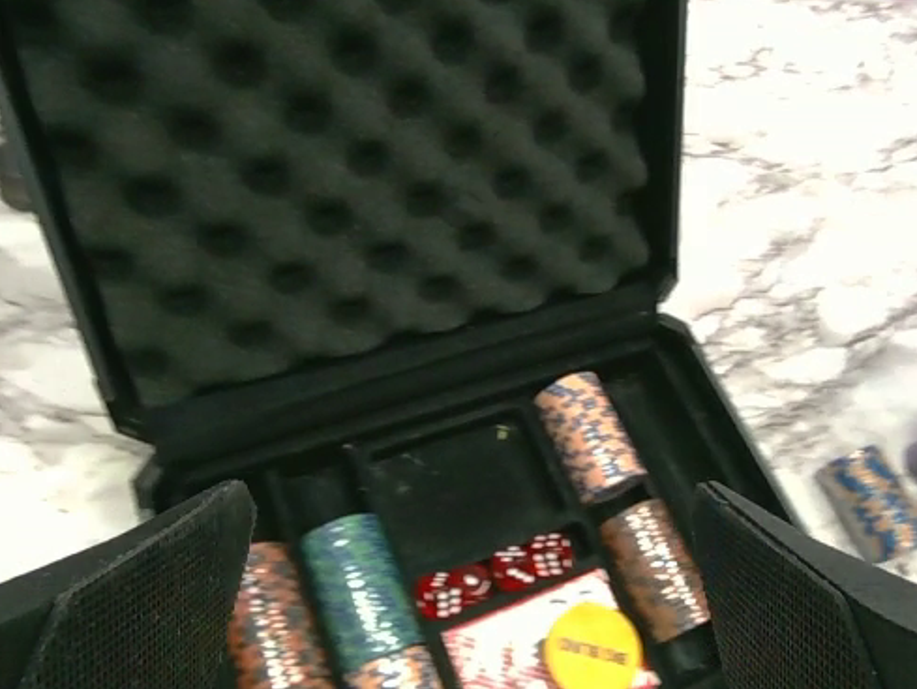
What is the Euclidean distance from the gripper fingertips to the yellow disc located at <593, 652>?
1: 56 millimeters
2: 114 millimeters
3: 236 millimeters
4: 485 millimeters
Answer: 3
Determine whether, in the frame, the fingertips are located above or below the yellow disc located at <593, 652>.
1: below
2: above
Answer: 2
